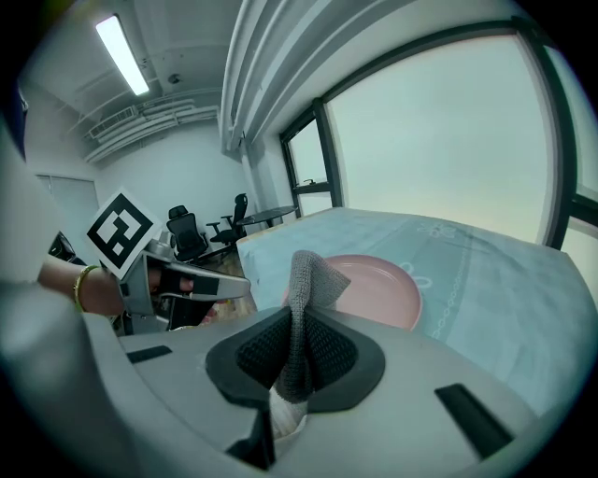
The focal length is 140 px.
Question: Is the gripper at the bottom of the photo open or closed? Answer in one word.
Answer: Closed

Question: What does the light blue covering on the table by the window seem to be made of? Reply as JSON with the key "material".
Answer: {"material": "fabric"}

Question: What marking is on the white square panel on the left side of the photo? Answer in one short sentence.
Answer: It has a black-and-white square marker pattern, like a simple QR code.

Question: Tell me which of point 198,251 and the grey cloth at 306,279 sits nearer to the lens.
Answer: The grey cloth at 306,279.

